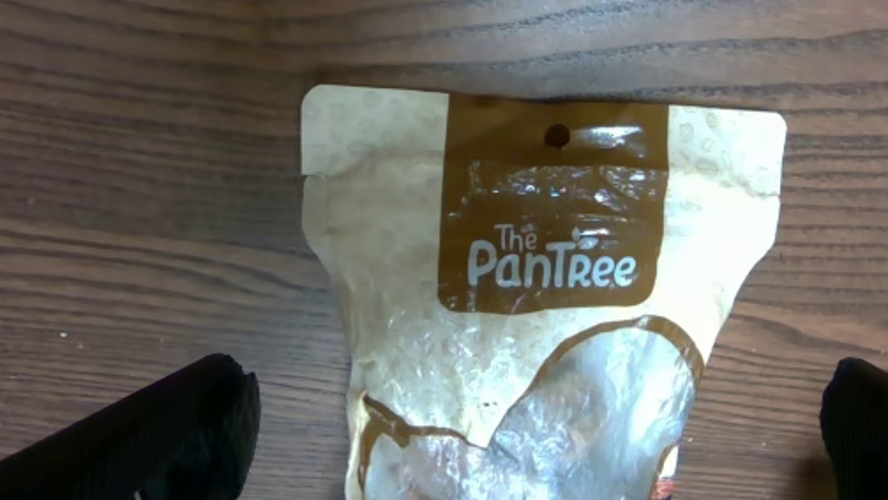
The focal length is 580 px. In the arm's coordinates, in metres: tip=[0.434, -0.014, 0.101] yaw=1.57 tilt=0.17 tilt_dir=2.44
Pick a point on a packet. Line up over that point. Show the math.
Packet: at (541, 235)
Going straight down, the gripper lands at: (489, 213)
Gap right in the picture ≈ 0.016 m
Gap up in the picture ≈ -0.007 m
Picture right, in the arm's axes = (cos(yaw), sin(yaw)) = (cos(1.57), sin(1.57)) = (0.001, 1.000)
Picture up, in the arm's axes = (-sin(yaw), cos(yaw)) = (-1.000, 0.001)
Move = gap right · picture right + gap up · picture up = 0.016 · (0.001, 1.000) + (-0.007) · (-1.000, 0.001) = (0.007, 0.016) m
Goal = tip + move = (0.434, -0.014) + (0.007, 0.016) = (0.441, 0.002) m
Distance to move = √(0.007² + 0.016²) = 0.017 m
Already lined up (within 0.02 m)? 0.017 < 0.02, so yes
